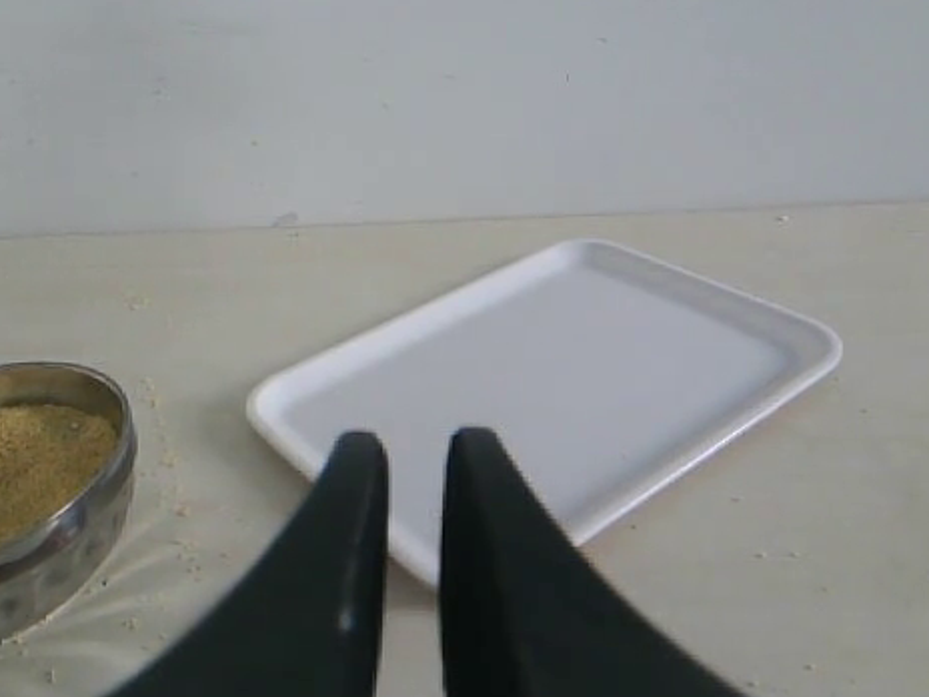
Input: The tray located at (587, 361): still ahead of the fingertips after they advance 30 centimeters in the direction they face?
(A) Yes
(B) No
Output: (A) Yes
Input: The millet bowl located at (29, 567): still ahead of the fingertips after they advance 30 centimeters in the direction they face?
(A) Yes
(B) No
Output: (B) No
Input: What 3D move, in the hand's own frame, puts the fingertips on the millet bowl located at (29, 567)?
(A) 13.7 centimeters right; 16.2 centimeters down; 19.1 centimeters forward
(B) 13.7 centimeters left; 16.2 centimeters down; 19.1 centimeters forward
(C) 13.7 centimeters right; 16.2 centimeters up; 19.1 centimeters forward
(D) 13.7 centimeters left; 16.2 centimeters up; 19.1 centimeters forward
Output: (B) 13.7 centimeters left; 16.2 centimeters down; 19.1 centimeters forward
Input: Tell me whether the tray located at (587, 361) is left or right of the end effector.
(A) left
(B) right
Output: (B) right
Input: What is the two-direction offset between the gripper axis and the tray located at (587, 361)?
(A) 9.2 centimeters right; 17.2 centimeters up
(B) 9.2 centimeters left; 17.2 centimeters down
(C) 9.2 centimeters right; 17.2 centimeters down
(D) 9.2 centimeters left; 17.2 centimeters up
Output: (C) 9.2 centimeters right; 17.2 centimeters down
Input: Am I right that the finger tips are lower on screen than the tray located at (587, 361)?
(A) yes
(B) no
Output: (A) yes
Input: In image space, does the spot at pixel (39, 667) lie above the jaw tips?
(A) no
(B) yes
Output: (A) no
